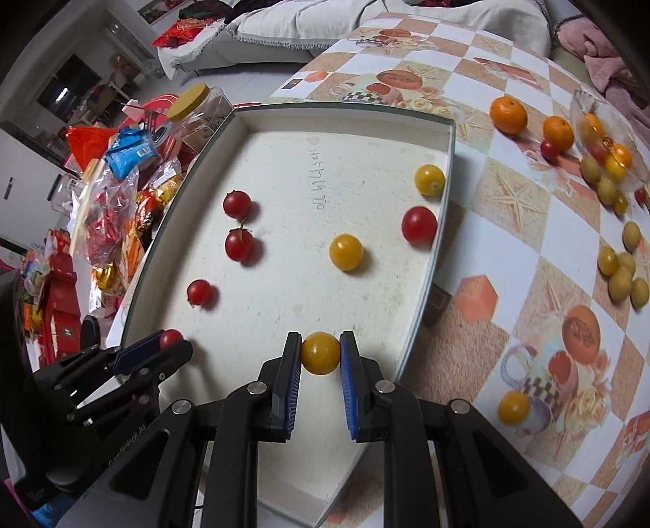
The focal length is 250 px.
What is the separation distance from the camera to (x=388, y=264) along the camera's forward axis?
155 millimetres

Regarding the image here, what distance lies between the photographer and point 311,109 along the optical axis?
0.180 metres

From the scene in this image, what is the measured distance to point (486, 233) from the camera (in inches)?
5.63

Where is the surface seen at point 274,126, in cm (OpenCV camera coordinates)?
(-4.4, -15.0, 21.4)

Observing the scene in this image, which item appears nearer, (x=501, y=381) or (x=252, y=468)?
(x=252, y=468)

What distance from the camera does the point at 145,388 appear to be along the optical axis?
10.6 cm

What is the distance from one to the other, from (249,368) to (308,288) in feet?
0.228

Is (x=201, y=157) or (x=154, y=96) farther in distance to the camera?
(x=154, y=96)

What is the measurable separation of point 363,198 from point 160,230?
17.0 cm

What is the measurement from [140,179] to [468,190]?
0.652 metres

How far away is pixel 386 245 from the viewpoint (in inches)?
6.22

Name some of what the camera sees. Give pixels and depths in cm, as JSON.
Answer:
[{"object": "loose yellow tomato", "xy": [512, 407], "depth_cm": 9.9}, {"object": "yellow cherry tomato", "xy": [320, 353], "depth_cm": 11.2}, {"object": "shallow white tray", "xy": [345, 118], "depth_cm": 17.8}]

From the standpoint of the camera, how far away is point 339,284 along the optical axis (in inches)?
6.28

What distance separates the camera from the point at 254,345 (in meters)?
0.165

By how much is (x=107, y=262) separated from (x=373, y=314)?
1.912 ft

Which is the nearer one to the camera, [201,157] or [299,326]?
[299,326]

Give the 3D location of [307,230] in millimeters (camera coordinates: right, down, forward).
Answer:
(-8, -33, 176)

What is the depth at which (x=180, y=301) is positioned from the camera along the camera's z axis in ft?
0.639
